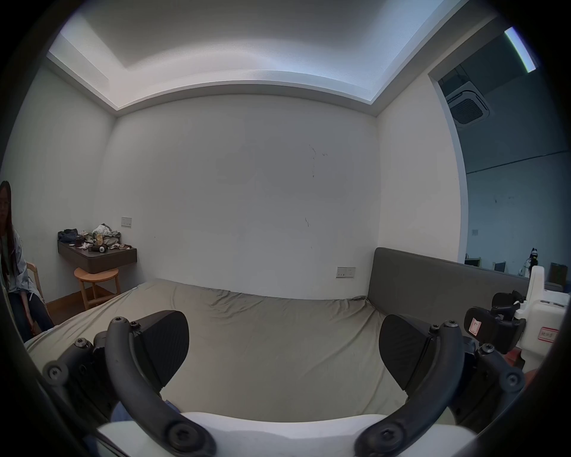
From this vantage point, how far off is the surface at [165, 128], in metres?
About 1.237m
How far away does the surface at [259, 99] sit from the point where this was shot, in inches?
About 51.2in
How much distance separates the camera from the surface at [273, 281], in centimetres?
About 134.8cm
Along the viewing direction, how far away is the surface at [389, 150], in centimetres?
About 125.0cm
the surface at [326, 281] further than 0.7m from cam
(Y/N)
Y
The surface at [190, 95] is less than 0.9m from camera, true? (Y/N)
N
